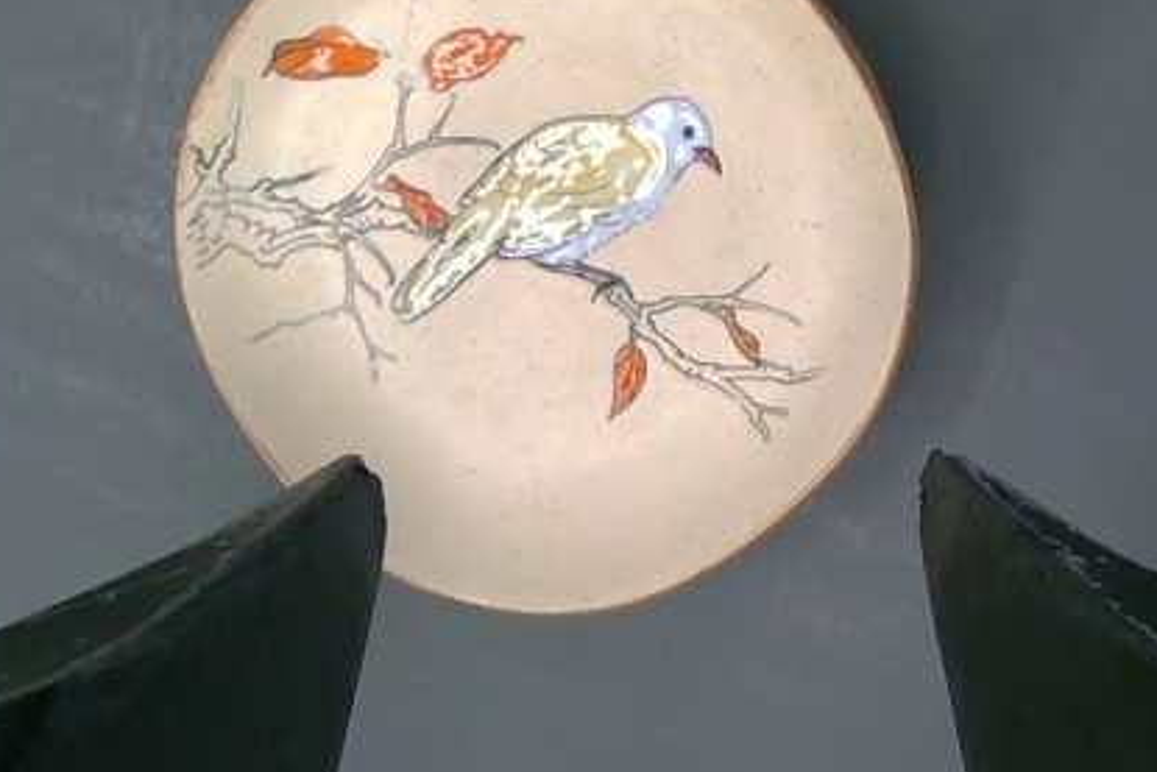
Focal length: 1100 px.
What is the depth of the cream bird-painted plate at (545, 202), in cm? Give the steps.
True size ≈ 19.4 cm
Edges: (266, 454), (821, 10)
Apparent size = √((821 - 266)² + (454 - 10)²) = 711 px
Depth = focal length · true size / apparent size = 1100 · 19.4 / 711 = 30.0 cm
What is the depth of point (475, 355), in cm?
31.3
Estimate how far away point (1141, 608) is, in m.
0.094
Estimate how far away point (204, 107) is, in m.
0.300
